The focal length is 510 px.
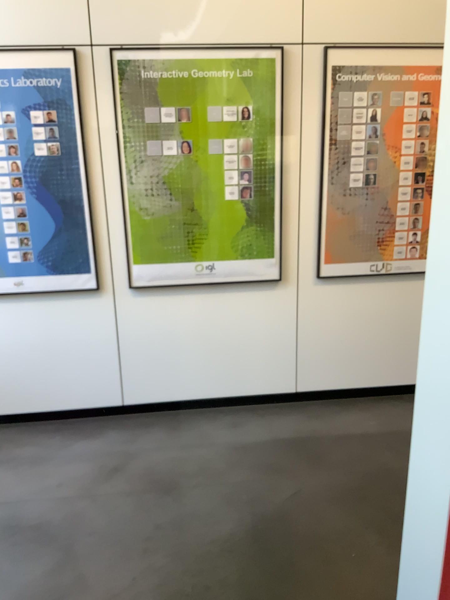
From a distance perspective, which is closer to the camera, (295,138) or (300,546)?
(300,546)

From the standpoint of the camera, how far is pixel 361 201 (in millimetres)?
3000

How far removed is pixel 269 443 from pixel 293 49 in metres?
2.18

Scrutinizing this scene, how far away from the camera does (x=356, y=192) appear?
298 cm

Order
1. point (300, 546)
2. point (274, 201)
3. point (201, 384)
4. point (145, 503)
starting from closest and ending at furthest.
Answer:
point (300, 546) → point (145, 503) → point (274, 201) → point (201, 384)

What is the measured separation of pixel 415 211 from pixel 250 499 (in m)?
1.93

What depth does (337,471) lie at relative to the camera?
8.55 ft

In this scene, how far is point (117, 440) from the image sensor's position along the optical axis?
0.88 meters

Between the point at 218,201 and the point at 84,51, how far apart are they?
1038mm

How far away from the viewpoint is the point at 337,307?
3.18 meters

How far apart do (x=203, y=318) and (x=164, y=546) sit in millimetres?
1304

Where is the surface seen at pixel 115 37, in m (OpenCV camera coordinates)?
(-0.57, -1.33, 2.63)

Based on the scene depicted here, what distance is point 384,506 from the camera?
234 centimetres

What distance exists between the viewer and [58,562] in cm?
202

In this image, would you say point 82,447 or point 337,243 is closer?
point 82,447

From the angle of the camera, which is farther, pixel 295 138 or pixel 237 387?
pixel 237 387

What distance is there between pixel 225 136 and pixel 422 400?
2155 millimetres

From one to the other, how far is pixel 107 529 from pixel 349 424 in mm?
1537

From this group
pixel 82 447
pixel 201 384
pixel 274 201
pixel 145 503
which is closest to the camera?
pixel 82 447

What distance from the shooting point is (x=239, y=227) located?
9.69 ft

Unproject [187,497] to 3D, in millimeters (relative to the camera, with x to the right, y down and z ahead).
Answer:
(-175, 974, 2422)

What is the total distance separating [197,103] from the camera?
276cm

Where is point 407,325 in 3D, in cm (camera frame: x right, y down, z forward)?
(119, 21, 328)
